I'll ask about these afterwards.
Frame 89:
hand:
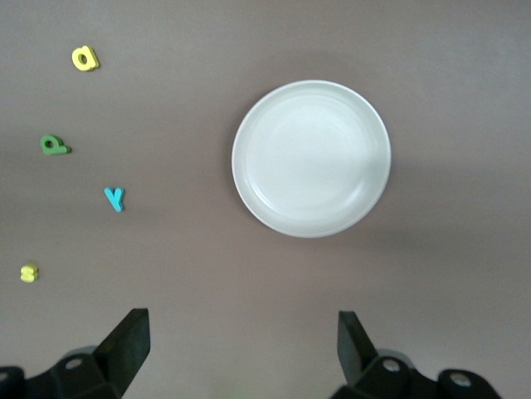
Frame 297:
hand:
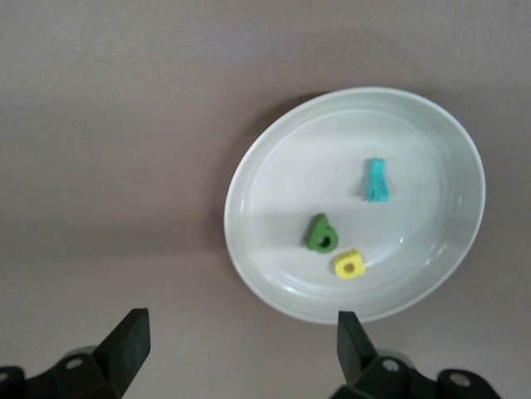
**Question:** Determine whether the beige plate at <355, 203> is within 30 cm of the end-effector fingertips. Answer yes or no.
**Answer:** yes

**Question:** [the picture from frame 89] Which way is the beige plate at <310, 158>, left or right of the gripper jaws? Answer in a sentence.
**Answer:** To bring the tool in line with the beige plate at <310, 158>, nudge it right.

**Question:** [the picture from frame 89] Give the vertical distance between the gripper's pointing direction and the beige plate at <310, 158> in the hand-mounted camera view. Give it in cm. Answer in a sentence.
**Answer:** Relative to where the jaws point in the wrist view, the beige plate at <310, 158> is 8.5 cm up.

